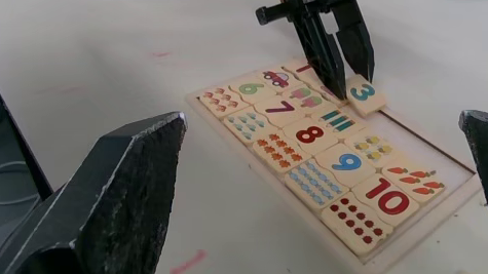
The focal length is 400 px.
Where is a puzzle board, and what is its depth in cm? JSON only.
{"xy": [370, 184], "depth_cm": 26.0}
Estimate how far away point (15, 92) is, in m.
0.326
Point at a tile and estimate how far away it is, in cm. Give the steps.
Location: (351, 220)
Edge pixels: (334, 203), (378, 245)
Apparent size = √((378 - 334)² + (245 - 203)²) = 61 px
Actual size ≈ 3.5 cm
Depth = focal length · actual size / apparent size = 400 · 3.5 / 61 = 23.0 cm
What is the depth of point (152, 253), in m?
0.079
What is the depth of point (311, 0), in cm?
31.4
